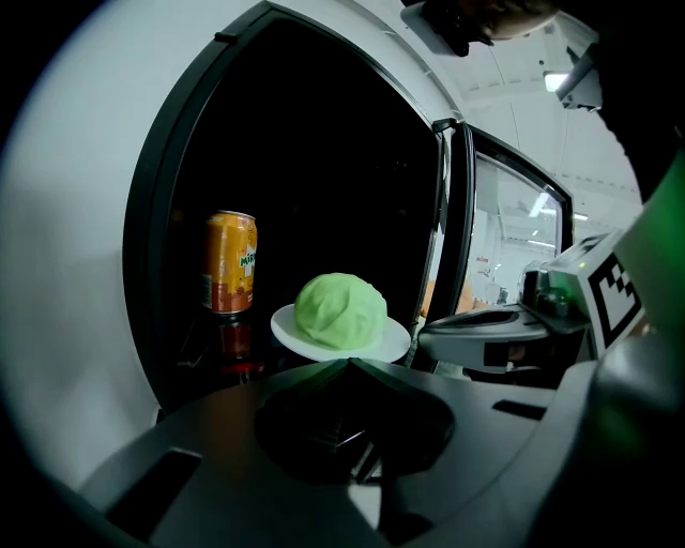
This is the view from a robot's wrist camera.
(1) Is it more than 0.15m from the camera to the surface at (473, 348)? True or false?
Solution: false
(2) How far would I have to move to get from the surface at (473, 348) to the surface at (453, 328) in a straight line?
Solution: roughly 0.024m
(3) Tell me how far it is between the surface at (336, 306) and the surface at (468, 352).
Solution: roughly 0.115m
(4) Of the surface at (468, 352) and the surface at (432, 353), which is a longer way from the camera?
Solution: the surface at (432, 353)
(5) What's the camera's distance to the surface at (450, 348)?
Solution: roughly 0.112m
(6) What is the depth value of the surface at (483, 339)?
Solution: roughly 0.091m
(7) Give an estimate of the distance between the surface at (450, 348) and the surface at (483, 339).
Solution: roughly 0.028m
